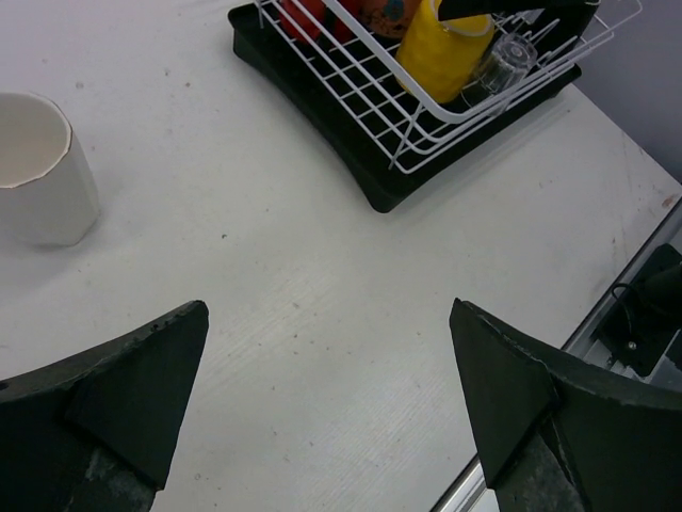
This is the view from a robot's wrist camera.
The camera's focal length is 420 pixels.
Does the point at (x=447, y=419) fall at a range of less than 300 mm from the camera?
no
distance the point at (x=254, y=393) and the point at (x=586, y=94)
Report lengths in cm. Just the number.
72.2
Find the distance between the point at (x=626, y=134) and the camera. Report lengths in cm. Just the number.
65.3
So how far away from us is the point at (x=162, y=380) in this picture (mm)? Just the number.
113
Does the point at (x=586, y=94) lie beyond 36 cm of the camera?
yes
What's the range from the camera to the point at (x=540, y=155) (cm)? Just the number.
57.6
